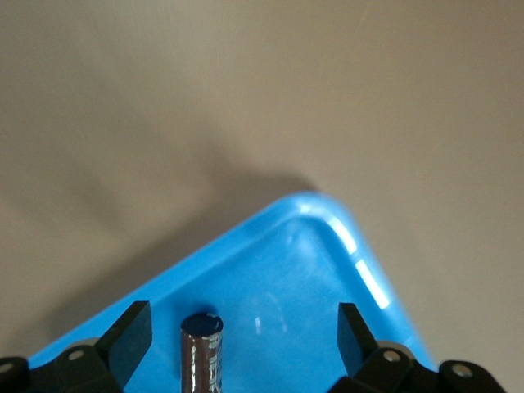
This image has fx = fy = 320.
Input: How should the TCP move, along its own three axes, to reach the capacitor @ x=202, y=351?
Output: 3.1 cm left, then 4.3 cm down, then 4.3 cm forward
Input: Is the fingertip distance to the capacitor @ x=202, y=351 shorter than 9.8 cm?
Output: yep
